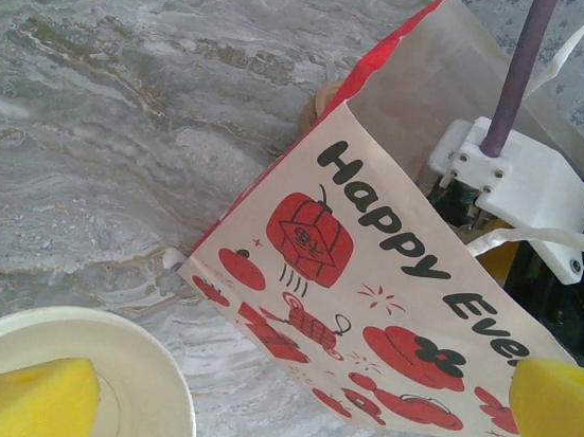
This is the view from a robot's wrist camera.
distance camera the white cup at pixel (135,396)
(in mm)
Its depth is about 195 mm.
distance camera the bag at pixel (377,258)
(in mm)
Its depth is about 174 mm.
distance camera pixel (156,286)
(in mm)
Its depth is about 346 mm.
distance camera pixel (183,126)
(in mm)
Its depth is about 409 mm.
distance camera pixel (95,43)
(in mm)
Its depth is about 395 mm.
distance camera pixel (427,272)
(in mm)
Its depth is about 160 mm.
